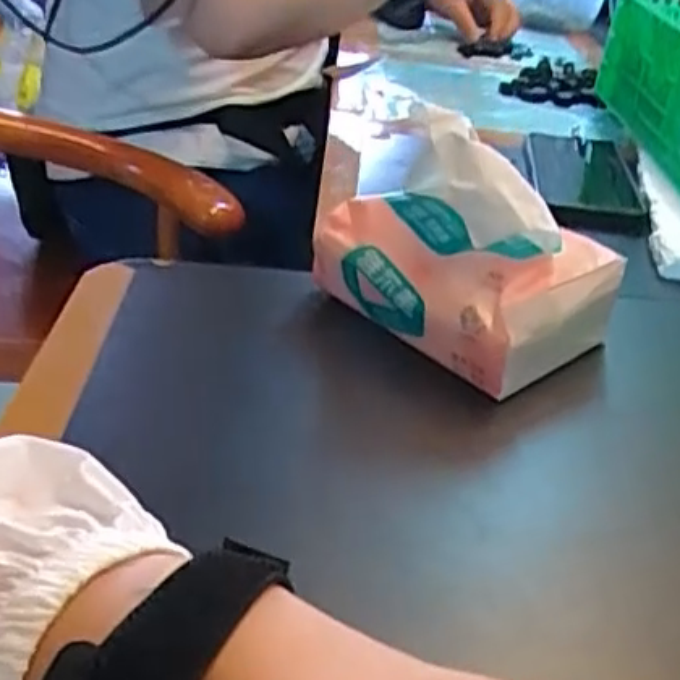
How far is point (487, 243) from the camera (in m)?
0.42
